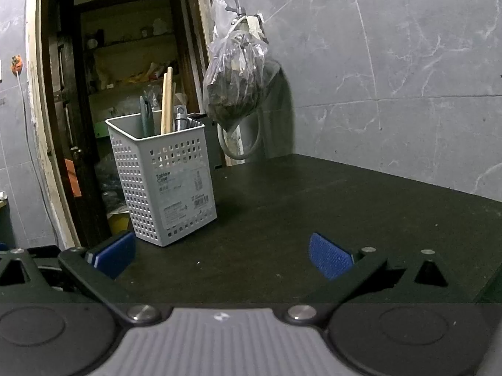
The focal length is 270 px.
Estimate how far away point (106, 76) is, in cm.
200.0
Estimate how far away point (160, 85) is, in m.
2.13
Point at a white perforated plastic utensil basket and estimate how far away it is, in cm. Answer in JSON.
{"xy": [164, 174], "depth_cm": 33.2}
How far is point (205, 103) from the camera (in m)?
0.74
